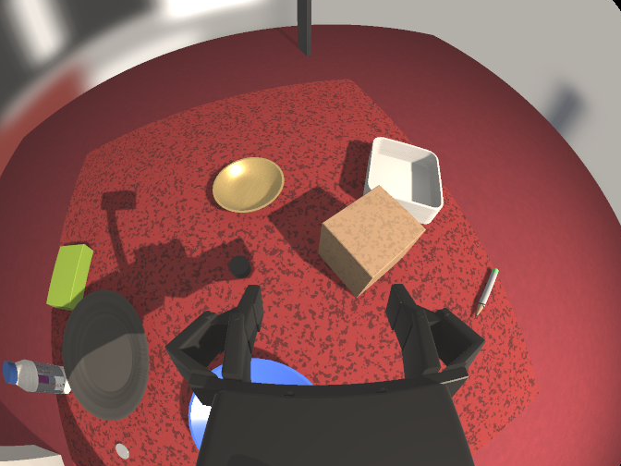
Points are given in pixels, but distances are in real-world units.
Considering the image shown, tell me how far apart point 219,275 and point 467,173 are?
167.9 cm

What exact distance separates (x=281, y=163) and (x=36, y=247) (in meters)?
2.189

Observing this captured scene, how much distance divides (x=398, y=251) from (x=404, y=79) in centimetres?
256.4

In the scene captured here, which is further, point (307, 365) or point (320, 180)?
point (320, 180)

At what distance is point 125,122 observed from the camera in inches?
65.98

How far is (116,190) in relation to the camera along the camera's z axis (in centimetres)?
35.2

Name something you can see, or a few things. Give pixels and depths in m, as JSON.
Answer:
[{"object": "box", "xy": [368, 239], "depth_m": 0.230}, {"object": "pen", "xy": [487, 291], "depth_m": 0.267}, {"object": "cap", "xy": [239, 266], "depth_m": 0.275}, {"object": "plate", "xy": [105, 355], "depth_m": 0.213}, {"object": "tray", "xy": [407, 177], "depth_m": 0.368}, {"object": "bowl", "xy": [248, 185], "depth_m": 0.348}]

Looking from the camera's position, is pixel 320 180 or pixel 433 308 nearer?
pixel 433 308

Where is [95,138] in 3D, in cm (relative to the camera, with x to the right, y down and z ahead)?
(-210.3, -95.4, 160.2)

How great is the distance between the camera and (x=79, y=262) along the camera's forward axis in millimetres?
252

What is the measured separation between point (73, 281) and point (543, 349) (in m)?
1.870

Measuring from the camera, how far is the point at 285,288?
10.99 inches

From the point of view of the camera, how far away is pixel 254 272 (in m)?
0.287

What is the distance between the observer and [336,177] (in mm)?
364

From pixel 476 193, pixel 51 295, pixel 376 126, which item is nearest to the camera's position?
pixel 51 295

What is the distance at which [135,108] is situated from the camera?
1.794 metres

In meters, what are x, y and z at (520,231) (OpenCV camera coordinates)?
(1.378, -0.017, 1.178)

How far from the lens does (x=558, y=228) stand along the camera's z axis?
121.1 centimetres
